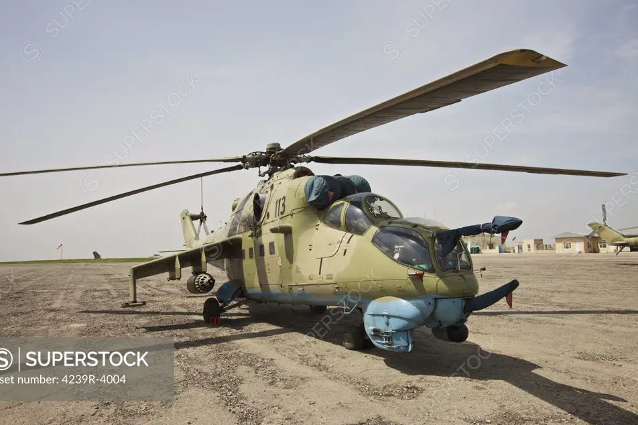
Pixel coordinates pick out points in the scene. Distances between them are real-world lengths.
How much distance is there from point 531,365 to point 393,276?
3.08 m

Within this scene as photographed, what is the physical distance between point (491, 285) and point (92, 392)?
17961mm

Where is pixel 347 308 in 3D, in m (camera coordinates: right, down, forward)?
(0.57, 1.90, 7.60)

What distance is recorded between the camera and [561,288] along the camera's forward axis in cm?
1701

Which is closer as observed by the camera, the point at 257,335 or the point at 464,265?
the point at 464,265

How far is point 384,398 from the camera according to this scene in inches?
216

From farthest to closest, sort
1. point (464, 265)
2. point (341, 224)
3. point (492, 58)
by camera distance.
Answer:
point (341, 224), point (464, 265), point (492, 58)

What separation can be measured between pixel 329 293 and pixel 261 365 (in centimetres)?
188

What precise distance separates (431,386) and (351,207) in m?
3.57

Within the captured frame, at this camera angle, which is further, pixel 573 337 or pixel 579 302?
pixel 579 302

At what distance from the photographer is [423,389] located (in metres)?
5.81

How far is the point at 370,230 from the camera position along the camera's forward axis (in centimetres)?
723

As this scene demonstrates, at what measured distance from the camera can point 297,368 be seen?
6965mm

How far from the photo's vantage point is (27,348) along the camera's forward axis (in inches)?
329

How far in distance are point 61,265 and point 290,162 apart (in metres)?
55.9

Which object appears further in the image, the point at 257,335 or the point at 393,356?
the point at 257,335

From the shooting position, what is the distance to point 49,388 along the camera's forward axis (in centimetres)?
597

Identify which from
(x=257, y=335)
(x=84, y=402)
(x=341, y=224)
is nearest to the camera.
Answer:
(x=84, y=402)

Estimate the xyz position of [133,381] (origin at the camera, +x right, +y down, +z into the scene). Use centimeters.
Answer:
(-304, 278, 628)

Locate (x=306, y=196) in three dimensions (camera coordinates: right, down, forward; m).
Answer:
(-0.28, -0.35, 8.68)

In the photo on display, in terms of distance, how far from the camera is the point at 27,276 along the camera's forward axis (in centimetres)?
3152

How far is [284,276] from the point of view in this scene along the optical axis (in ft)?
30.6

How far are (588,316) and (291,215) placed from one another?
900cm
